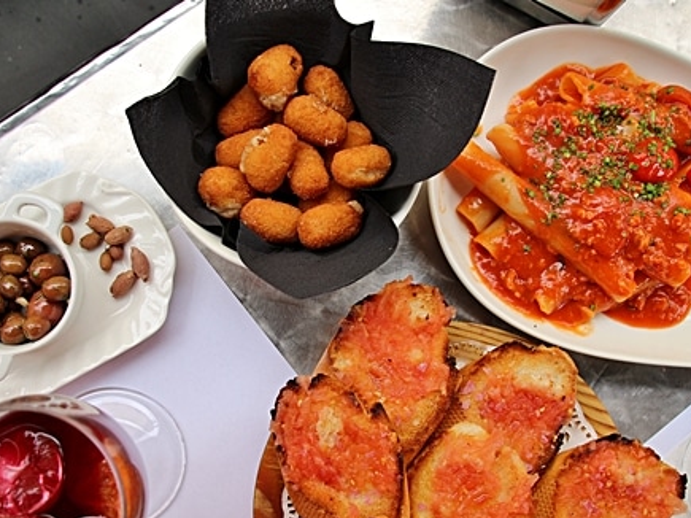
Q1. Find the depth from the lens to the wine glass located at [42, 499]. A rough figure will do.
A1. It's roughly 26 inches from the lens.

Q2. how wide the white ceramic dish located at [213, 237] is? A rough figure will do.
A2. Just about 6 inches.

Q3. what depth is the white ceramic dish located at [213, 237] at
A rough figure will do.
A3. Estimated at 28 inches.

